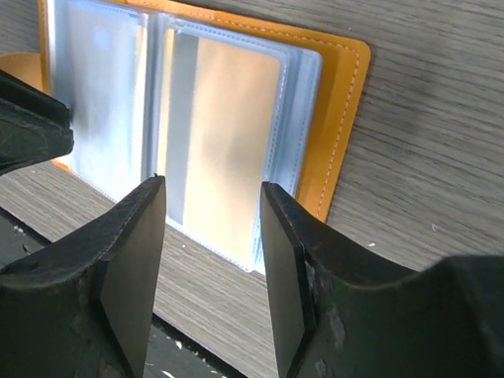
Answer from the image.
What lateral correction lines the TCP up with the tan-orange bifold card holder at (345,51)?
A) left 5 centimeters
B) right 5 centimeters
B) right 5 centimeters
How much does the wrist need to advance for the fingertips to be even with the tan-orange bifold card holder at (345,51)? Round it.
3 centimeters
